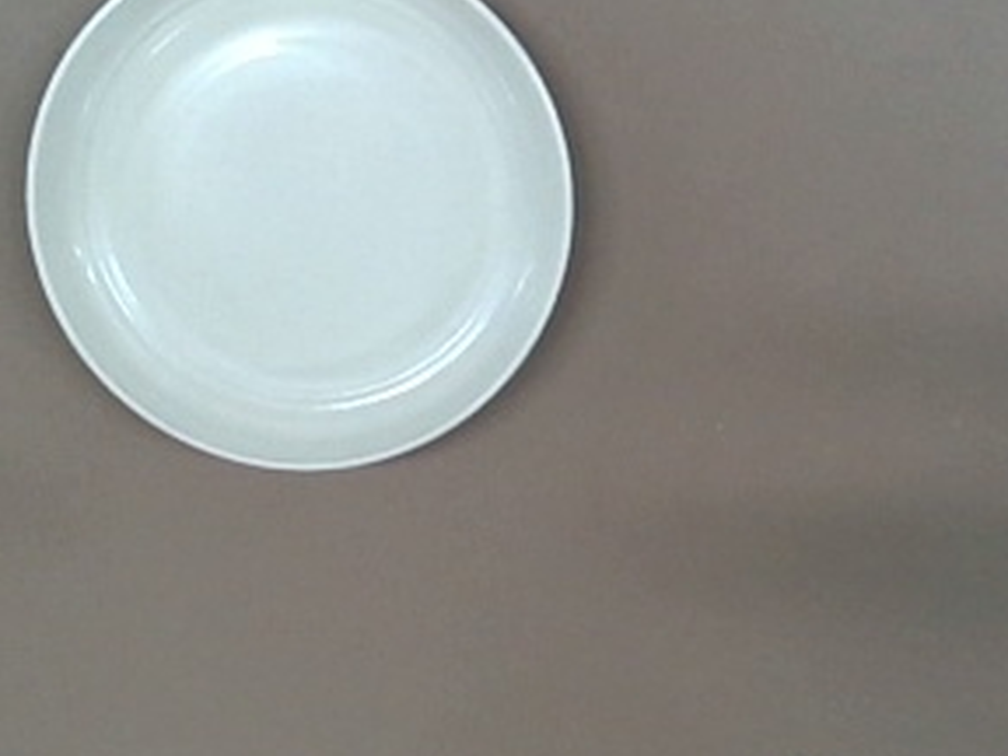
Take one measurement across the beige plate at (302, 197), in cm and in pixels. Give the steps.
Actual size ≈ 20.1 cm
Edge pixels: (26, 201), (575, 201)
Size in the image = 575 − 26 = 549 px
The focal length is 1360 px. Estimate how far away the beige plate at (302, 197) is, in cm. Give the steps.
Distance from the camera = focal length × actual size ÷ size in the image = 1360 × 20.1 ÷ 549 = 49.8 cm
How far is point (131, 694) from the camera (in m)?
0.56
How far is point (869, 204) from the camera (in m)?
0.51
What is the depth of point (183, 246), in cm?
51.6
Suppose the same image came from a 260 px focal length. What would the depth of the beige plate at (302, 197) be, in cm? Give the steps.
Distance from the camera = focal length × actual size ÷ size in the image = 260 × 20.1 ÷ 549 = 9.5 cm
